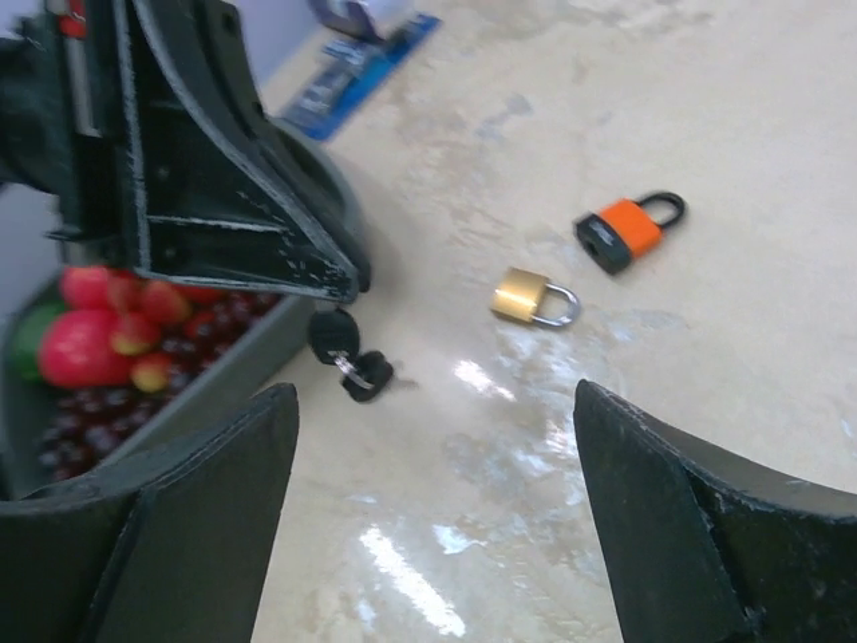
From the camera's perspective, if the gripper moves sideways to knock the key at pixel <335, 334> aside, is the gripper side closest to the key at pixel <335, 334> its right or left?
left
To slide the key at pixel <335, 334> toward the small brass padlock at pixel <518, 295>, which way do I push it, right or left, from the camera's view?
right
